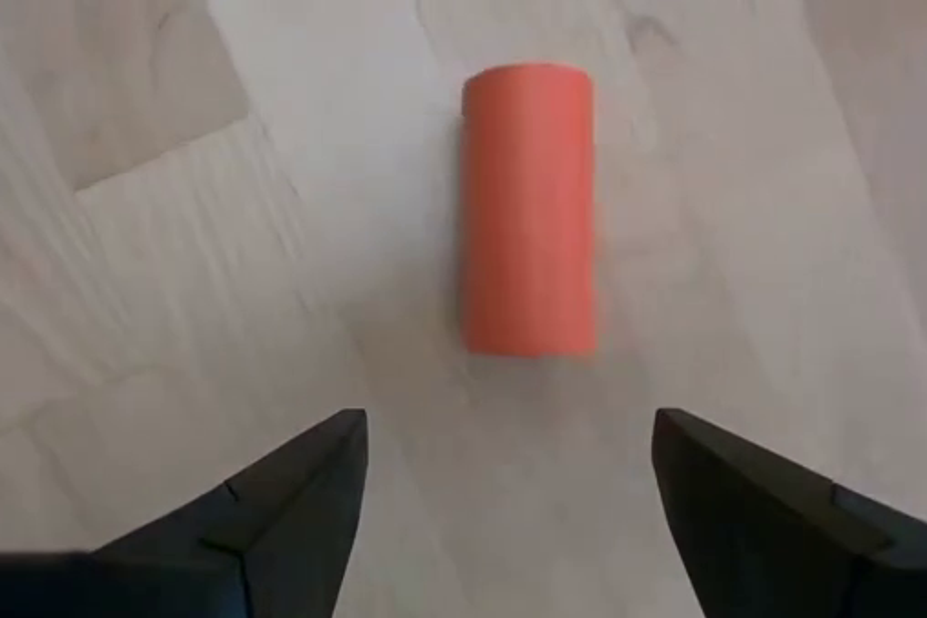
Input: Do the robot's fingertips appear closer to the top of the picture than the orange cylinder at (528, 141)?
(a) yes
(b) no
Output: b
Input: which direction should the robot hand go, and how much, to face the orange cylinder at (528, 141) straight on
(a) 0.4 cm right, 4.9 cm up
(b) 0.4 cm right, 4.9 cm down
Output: a
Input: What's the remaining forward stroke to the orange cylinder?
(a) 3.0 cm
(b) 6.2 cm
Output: a
